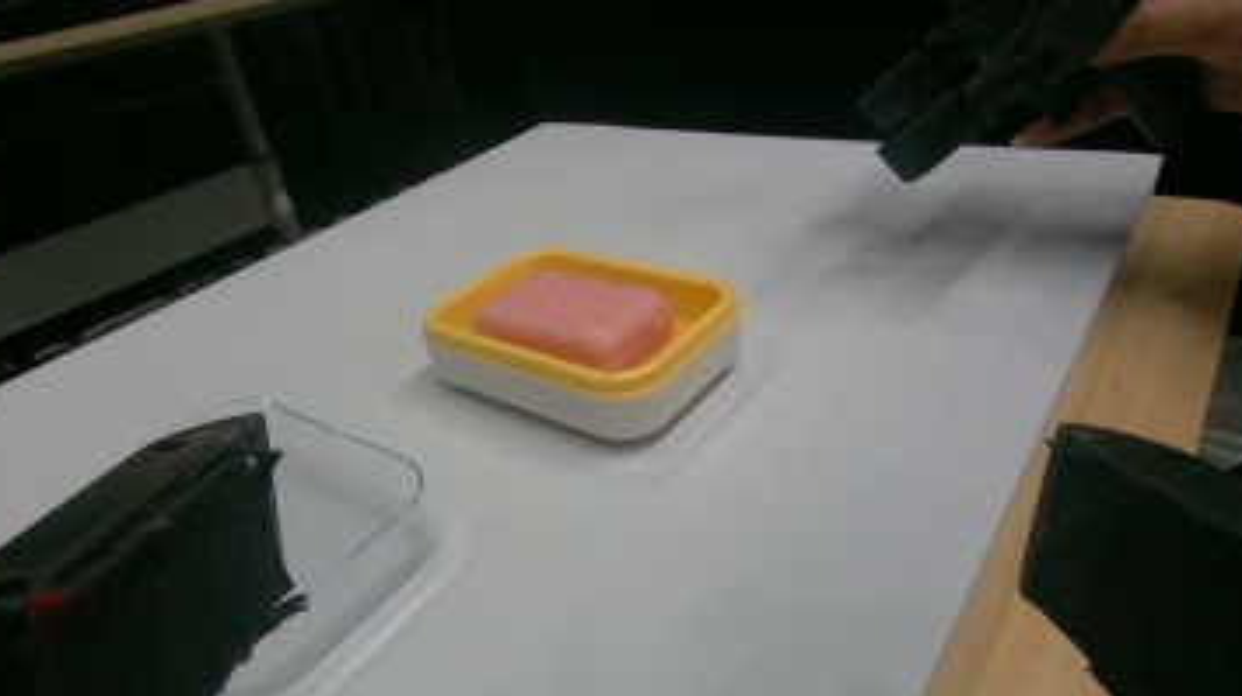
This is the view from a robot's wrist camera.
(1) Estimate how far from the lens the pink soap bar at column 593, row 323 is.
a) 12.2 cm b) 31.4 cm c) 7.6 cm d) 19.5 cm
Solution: b)
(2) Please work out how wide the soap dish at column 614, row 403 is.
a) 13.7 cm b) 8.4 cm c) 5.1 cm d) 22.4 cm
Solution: a)
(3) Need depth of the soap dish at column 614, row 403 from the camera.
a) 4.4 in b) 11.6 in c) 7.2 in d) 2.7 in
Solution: b)
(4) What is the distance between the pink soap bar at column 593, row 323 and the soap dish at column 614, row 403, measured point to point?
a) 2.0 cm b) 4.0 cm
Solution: b)
